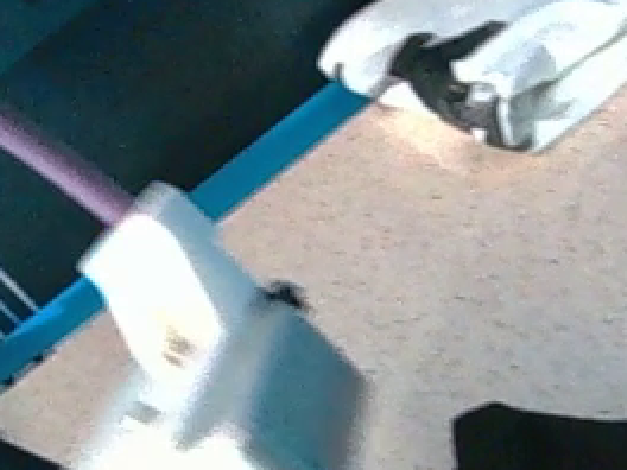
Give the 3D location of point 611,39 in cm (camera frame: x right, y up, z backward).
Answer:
(17.6, 11.7, -57.5)

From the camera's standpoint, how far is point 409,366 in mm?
511

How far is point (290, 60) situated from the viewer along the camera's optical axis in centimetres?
75.3

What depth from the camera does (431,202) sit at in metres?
0.597

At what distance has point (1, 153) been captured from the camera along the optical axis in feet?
2.240

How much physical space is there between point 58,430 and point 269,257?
0.610 feet

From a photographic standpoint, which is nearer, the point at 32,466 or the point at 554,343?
the point at 32,466

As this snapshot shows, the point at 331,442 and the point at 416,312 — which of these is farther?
the point at 416,312

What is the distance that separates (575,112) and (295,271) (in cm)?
19.8

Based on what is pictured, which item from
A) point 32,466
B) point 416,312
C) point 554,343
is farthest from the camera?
point 416,312

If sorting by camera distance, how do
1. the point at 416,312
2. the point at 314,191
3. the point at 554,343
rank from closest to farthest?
the point at 554,343 < the point at 416,312 < the point at 314,191

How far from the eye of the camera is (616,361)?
1.496 ft

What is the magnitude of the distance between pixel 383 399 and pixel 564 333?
9.8 centimetres

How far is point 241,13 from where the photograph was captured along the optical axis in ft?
2.354

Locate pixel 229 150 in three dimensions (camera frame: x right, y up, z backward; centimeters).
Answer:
(-7.0, 6.9, -76.5)

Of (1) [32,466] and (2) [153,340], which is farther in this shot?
(1) [32,466]

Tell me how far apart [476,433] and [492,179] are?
19.5 centimetres

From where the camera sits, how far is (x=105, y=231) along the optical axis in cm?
74.8

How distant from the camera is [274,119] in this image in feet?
2.526

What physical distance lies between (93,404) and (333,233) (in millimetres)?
199

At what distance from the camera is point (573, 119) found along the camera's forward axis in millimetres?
578

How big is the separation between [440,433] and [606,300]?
0.349ft

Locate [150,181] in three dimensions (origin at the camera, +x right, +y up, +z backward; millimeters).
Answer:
(-133, 43, -746)
